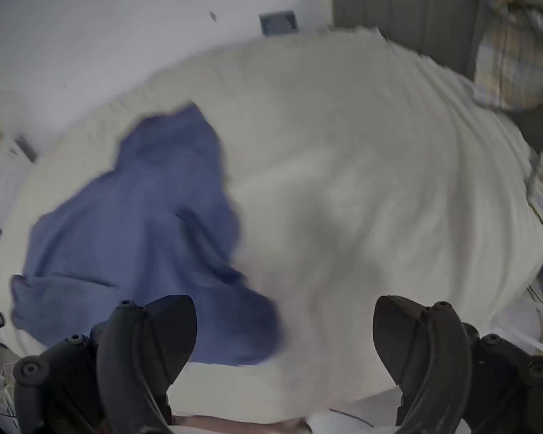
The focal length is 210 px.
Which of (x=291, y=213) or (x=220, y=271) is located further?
(x=291, y=213)

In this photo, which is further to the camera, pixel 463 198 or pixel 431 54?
pixel 431 54

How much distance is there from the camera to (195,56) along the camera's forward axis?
0.80 metres

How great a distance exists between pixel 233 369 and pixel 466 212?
0.32m

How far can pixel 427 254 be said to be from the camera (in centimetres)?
17.9

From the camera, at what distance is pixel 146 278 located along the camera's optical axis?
0.711 ft

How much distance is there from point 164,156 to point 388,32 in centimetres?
72.5

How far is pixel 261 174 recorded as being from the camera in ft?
0.89

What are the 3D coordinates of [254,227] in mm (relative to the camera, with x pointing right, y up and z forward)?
(-19, -12, 236)

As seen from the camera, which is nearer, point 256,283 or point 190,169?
point 256,283

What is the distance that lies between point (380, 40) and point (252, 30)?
2.174ft

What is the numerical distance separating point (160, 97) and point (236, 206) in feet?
1.65

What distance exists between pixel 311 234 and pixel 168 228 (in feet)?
0.56

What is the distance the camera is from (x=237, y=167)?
0.925ft

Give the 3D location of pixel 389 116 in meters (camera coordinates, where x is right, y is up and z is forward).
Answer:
(0.196, 0.165, 0.280)

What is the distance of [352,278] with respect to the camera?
0.19 m

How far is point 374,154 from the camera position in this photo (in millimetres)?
252

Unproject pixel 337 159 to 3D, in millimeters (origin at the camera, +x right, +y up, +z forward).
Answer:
(88, 77, 260)

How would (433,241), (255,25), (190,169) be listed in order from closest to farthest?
(433,241) < (190,169) < (255,25)

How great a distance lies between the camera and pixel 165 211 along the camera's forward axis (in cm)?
25.2

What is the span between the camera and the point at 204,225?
244 millimetres

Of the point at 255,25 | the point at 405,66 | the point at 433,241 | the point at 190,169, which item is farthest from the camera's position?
the point at 255,25

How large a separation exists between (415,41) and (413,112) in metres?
0.33
